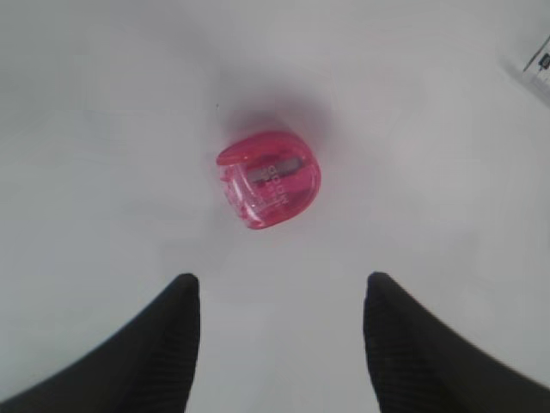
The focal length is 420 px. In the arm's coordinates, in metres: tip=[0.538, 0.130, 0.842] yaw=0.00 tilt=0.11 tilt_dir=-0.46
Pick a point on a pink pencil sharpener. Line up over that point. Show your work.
Pink pencil sharpener: pixel (270, 172)
Going straight down, the gripper lands at: (268, 212)
Gap right in the picture ≈ 0.001 m
Gap up in the picture ≈ 0.016 m
Picture right, in the arm's axes = (cos(yaw), sin(yaw)) = (cos(0.00), sin(0.00)) = (1.000, 0.000)
Picture up, in the arm's axes = (-sin(yaw), cos(yaw)) = (0.000, 1.000)
Move = gap right × picture right + gap up × picture up = 0.001 × (1.000, 0.000) + 0.016 × (0.000, 1.000) = (0.001, 0.016) m
Target = tip + move = (0.538, 0.130) + (0.001, 0.016) = (0.539, 0.146) m
Distance to move = √(0.001² + 0.016²) = 0.016 m
Lined up before the move (within 0.02 m)? 0.016 < 0.02, so yes
